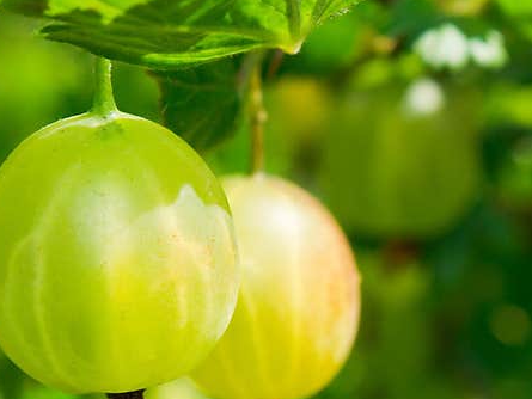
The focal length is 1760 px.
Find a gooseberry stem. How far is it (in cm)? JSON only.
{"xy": [256, 114], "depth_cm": 15.4}
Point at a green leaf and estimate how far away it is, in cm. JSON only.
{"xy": [141, 12], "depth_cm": 12.2}
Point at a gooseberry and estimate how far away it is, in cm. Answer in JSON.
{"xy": [105, 261], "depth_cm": 12.6}
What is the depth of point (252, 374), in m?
0.146
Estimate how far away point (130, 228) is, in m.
0.126
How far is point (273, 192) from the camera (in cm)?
15.1
